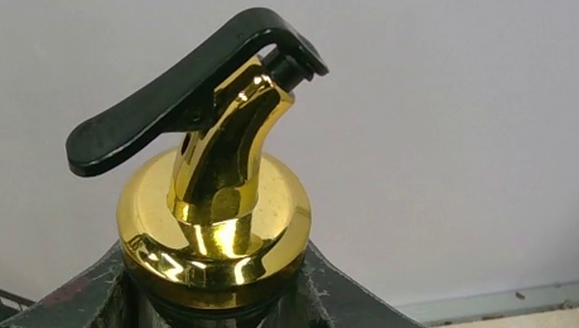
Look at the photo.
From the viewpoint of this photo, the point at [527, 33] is 39.3cm away.
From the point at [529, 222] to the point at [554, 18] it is 22.2cm.
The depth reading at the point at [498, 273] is 59.0cm.
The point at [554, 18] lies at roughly 39.0cm from the camera.
